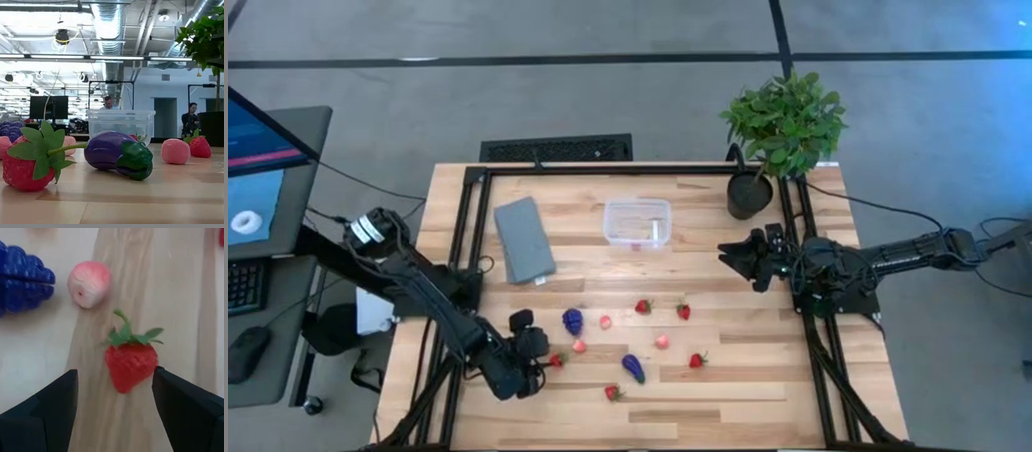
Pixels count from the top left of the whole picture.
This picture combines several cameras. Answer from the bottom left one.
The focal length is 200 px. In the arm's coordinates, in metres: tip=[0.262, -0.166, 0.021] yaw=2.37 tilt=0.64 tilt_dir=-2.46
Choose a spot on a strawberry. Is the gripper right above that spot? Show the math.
Strawberry: at (131, 360)
Going straight down, the gripper lands at: (107, 381)
Offset right in the image ≈ 0.010 m
Offset up in the image ≈ 0.010 m
Image right, in the arm's axes = (cos(yaw), sin(yaw)) = (cos(2.37), sin(2.37)) = (-0.717, 0.697)
Image up, in the arm's axes = (-sin(yaw), cos(yaw)) = (-0.697, -0.717)
Move = offset right × image right + offset up × image up = 0.010 × (-0.717, 0.697) + 0.010 × (-0.697, -0.717) = (-0.014, 0.000) m
Goal = tip + move = (0.262, -0.166) + (-0.014, 0.000) = (0.248, -0.166) m
Distance to move = √((-0.014)² + 0.000²) = 0.014 m
Lined up (within 0.02 m)? 0.014 < 0.02, so yes
